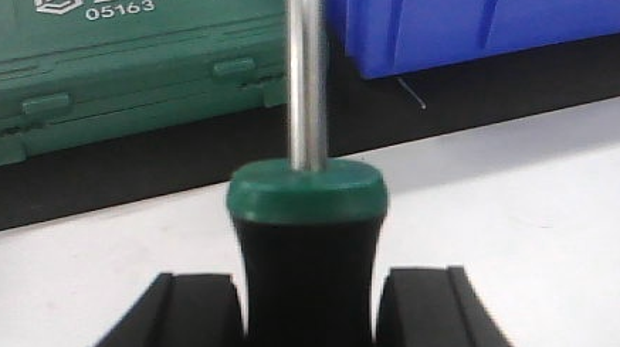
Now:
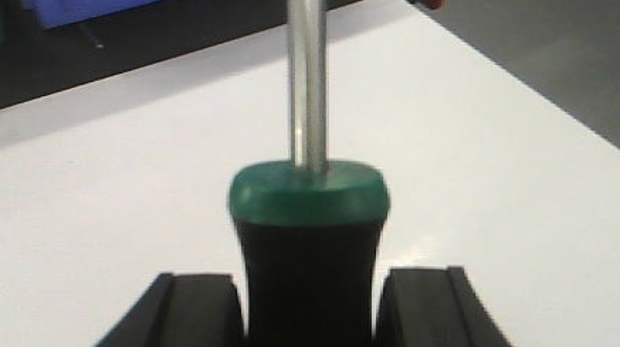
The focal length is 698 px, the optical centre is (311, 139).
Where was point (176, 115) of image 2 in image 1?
[504, 198]
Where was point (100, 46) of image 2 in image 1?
[423, 105]
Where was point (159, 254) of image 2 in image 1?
out of view
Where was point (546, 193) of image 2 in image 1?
out of view
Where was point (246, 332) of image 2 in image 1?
on the gripper
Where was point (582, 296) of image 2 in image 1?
out of view
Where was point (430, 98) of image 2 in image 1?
out of view
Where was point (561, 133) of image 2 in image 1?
out of view
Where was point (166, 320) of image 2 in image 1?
on the gripper
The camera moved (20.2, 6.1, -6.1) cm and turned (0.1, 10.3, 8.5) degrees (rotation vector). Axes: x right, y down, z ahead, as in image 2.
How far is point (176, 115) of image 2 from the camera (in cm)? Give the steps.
Match in image 1: (504, 198)
Lens distortion: small
Without the rotation = (504, 198) rotated by (-0.1, -10.3, -8.5) degrees = (381, 178)
Shift in x = 381 - 176 = 205 px
Pixels from centre = 381 - 311 = 70 px
Depth = (focal length × move right - pixels from centre × move ahead) / shift = (698 × 20.2 - 70 × (-6.1)) / 205 = (14099.6 - (-427)) / 205 = 14526.6 / 205 = 70.9 cm
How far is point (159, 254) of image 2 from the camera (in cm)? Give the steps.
Match in image 1: out of view, so can't triangulate
Estimated depth ≈ 57.9 cm
